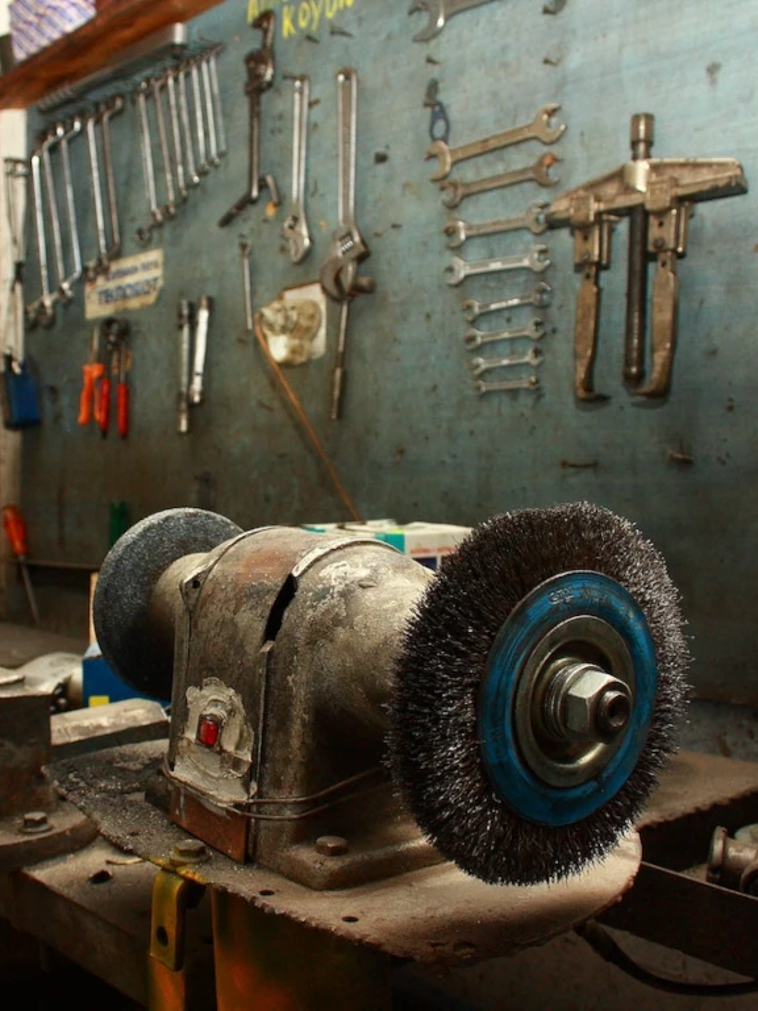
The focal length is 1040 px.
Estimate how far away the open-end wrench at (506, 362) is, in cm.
151.5
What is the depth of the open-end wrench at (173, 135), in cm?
207.6
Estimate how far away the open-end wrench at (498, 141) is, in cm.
151.2
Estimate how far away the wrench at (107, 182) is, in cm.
226.2
